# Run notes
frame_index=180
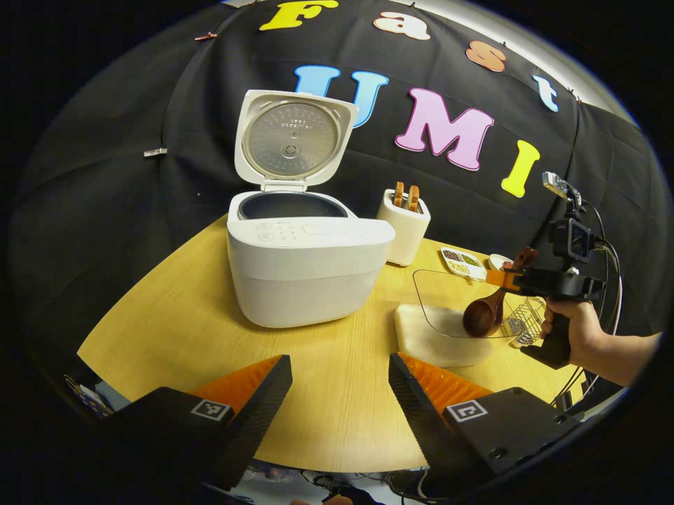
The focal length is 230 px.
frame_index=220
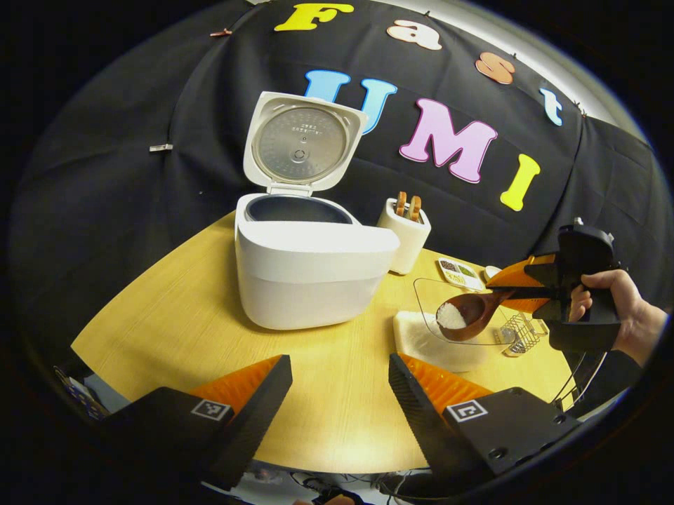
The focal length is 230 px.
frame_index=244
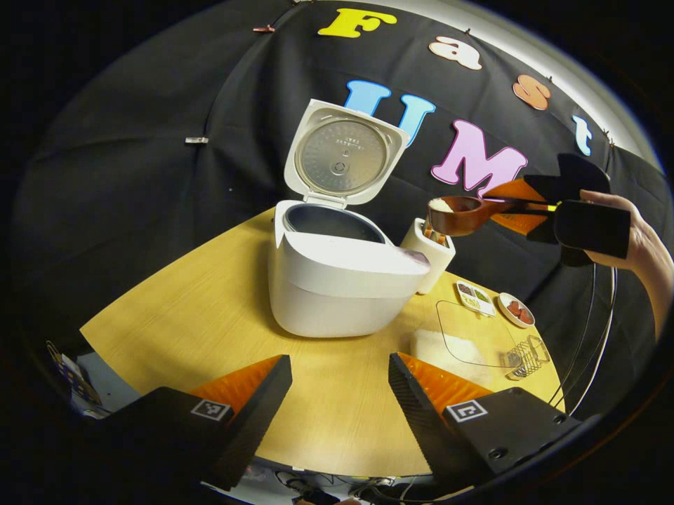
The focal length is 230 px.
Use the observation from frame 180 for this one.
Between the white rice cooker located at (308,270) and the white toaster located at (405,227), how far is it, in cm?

33.5

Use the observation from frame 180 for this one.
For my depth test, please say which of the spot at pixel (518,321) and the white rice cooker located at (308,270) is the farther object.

spot at pixel (518,321)

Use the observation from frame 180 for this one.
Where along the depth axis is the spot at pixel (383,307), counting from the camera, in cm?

43.4

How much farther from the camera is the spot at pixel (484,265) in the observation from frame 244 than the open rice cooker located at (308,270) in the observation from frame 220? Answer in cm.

57.0

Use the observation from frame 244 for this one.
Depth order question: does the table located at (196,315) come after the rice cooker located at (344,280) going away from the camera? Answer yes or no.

yes

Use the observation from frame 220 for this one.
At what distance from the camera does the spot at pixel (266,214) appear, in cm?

43.6

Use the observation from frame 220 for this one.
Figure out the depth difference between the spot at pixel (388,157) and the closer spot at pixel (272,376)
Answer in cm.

60.8

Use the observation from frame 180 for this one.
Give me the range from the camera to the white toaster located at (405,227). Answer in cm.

51.7

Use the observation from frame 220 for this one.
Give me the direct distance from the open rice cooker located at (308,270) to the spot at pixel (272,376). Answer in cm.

16.1

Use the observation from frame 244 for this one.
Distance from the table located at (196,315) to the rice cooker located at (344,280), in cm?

26.1

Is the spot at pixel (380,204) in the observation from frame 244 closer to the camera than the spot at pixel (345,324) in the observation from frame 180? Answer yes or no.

no

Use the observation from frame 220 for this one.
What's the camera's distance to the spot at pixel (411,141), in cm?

68.2

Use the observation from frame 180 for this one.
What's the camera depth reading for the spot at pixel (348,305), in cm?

34.5

